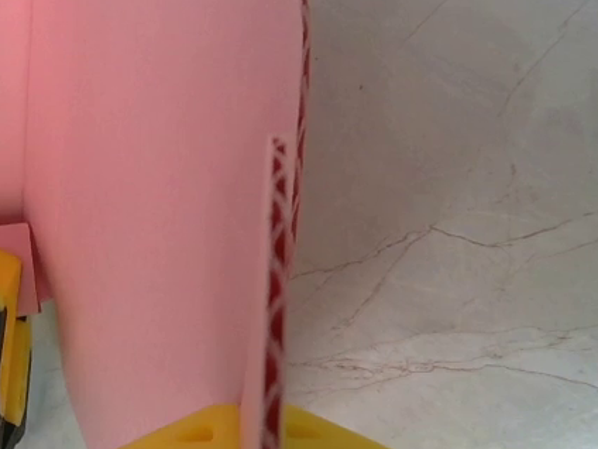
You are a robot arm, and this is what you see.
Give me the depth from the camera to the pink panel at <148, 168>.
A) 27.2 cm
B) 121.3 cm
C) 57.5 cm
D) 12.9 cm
D
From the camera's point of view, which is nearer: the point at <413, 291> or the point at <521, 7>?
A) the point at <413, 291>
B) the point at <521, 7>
B
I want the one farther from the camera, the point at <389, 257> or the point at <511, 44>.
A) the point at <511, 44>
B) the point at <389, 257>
B
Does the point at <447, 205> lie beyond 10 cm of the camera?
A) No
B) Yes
B
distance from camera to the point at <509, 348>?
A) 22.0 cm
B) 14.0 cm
B
